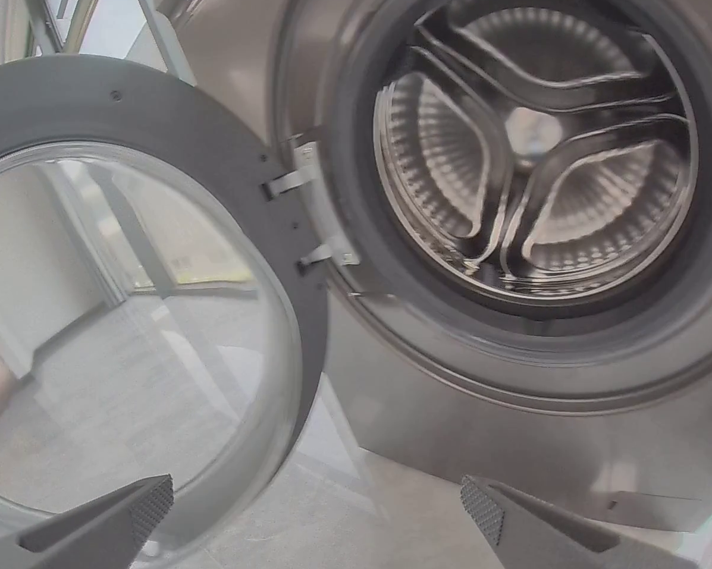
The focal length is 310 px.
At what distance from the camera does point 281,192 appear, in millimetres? 274
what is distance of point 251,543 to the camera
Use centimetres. 41.1
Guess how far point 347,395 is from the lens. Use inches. 18.0
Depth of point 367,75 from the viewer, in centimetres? 22.3
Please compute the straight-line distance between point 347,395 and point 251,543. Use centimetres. 33.3
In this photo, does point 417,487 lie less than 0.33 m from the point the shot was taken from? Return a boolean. false
